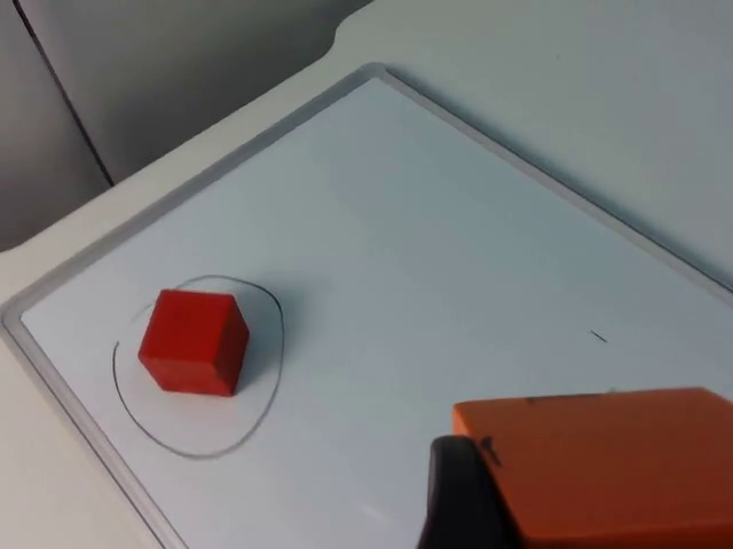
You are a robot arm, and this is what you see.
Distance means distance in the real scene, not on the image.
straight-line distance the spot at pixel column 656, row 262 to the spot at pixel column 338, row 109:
30 cm
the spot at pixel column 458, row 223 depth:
54 cm
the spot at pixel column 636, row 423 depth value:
12 cm
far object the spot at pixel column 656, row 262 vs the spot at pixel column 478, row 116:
the spot at pixel column 478, row 116
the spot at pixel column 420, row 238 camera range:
53 cm
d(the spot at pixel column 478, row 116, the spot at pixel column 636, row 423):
53 cm
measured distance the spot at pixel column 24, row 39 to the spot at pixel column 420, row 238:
34 cm
